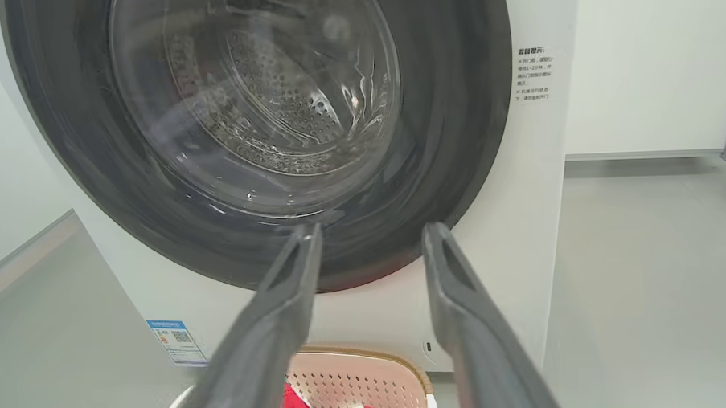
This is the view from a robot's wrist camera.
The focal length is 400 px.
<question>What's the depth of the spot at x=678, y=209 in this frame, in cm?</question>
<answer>Somewhere near 89.4 centimetres.</answer>
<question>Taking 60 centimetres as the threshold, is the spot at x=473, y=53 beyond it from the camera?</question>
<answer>Nope.</answer>
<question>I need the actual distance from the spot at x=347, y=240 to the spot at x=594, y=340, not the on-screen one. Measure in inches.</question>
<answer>Somewhere around 18.7 inches.</answer>
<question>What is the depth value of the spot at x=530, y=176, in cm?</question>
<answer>Roughly 41.6 centimetres.</answer>
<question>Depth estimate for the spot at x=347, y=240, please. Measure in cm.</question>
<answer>I'd estimate 47.0 centimetres.</answer>
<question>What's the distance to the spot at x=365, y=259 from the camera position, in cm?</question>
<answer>47.1 centimetres.</answer>
